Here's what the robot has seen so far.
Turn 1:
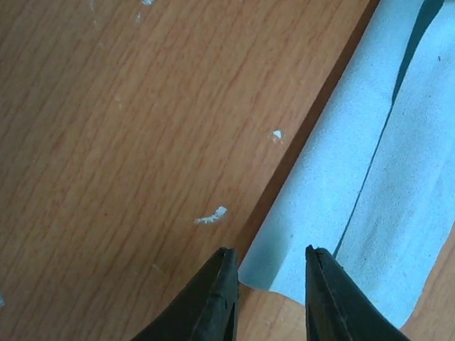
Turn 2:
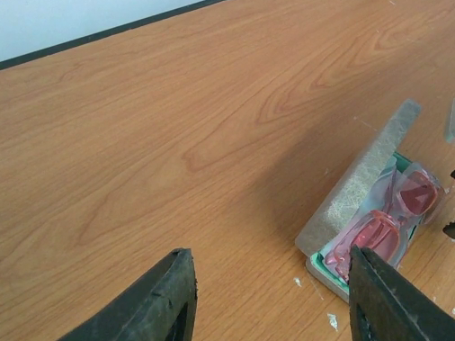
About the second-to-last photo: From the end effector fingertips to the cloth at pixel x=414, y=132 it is 3 inches.
